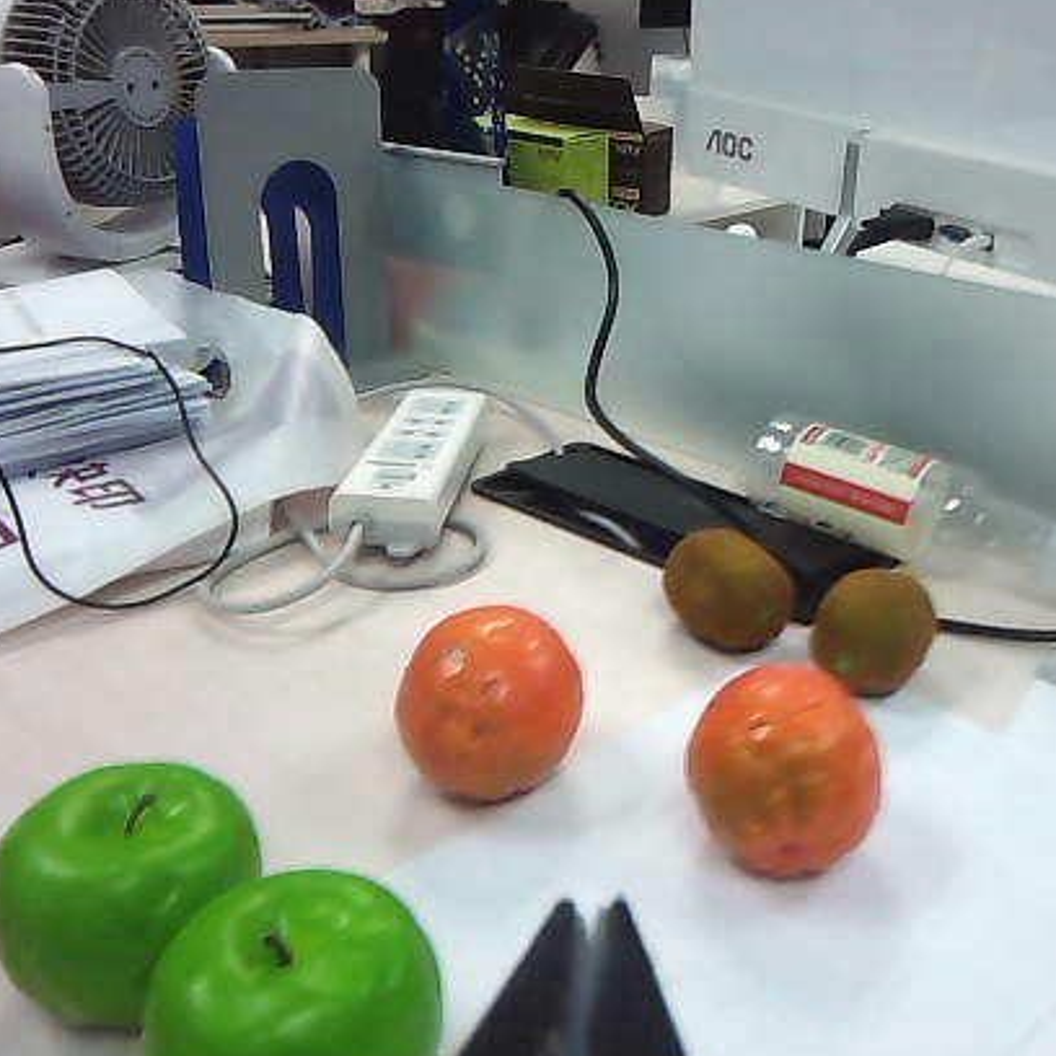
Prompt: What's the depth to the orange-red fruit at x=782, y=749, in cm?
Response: around 42.6 centimeters

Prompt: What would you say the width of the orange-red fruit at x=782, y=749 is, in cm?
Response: around 7.1 centimeters

